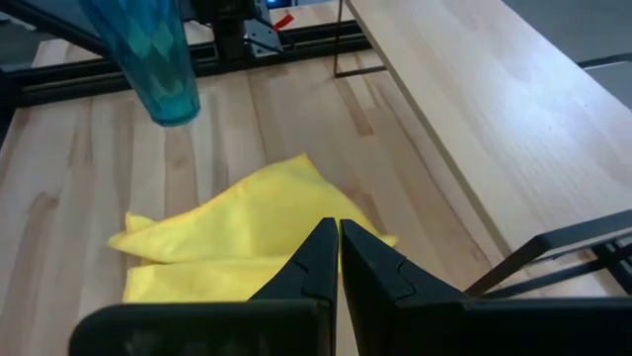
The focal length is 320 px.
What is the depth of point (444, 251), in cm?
38.2
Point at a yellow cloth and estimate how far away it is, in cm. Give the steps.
Location: (233, 233)
Edge pixels: (126, 276), (351, 200)
Apparent size = √((351 − 126)² + (276 − 200)²) = 237 px
Actual size ≈ 26.4 cm
Depth = focal length × actual size ÷ apparent size = 320 × 26.4 ÷ 237 = 35.6 cm
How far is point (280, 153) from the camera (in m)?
0.464
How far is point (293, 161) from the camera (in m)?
0.448
